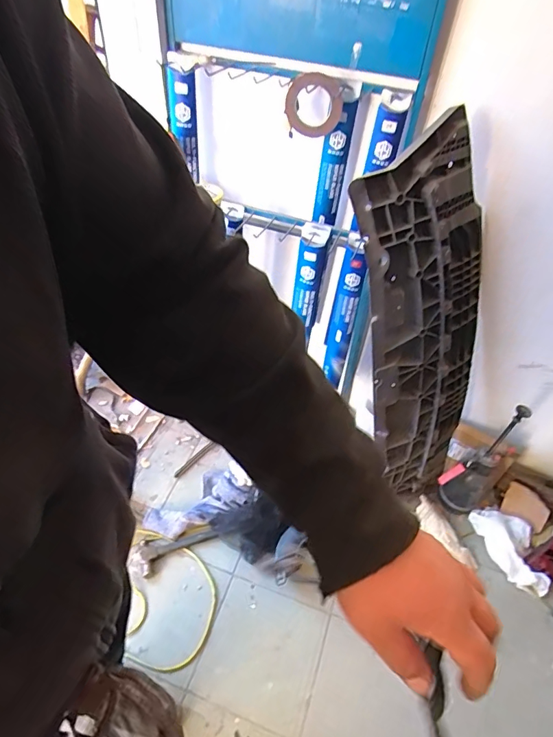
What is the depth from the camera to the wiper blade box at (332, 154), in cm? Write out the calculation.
Edges: (345, 101), (321, 223)
Physical size across the view ~ 29.9 cm
Size in the image = sqrt((345 - 321)**2 + (223 - 101)**2) = 124 px
Focal length ~ 440 px
Depth = focal length * physical size / size in the image = 440 * 29.9 / 124 = 106.1 cm
